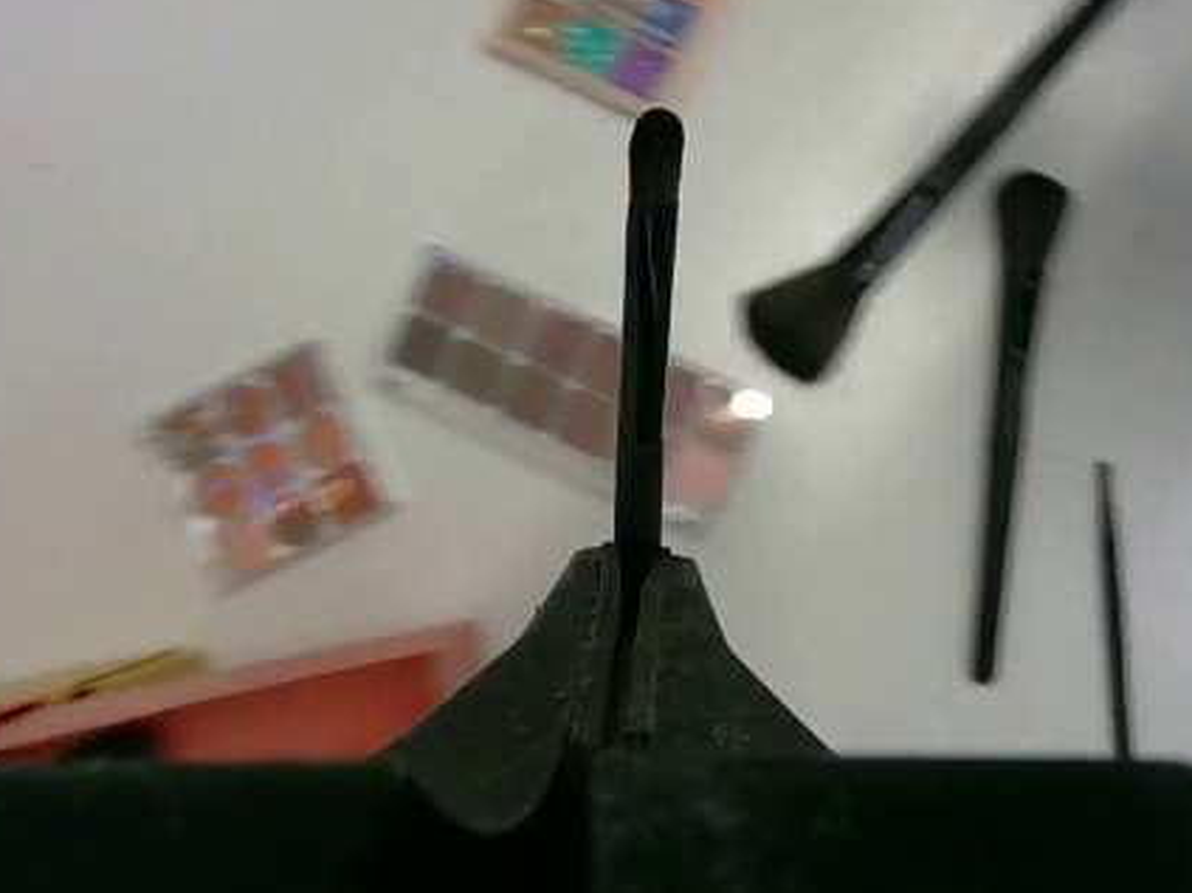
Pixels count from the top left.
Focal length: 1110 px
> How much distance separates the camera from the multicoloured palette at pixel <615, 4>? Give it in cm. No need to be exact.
38 cm
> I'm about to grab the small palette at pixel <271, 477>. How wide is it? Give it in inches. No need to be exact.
3 in
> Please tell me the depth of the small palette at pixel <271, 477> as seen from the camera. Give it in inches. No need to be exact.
15 in
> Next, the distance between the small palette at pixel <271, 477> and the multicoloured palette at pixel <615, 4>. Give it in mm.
203 mm
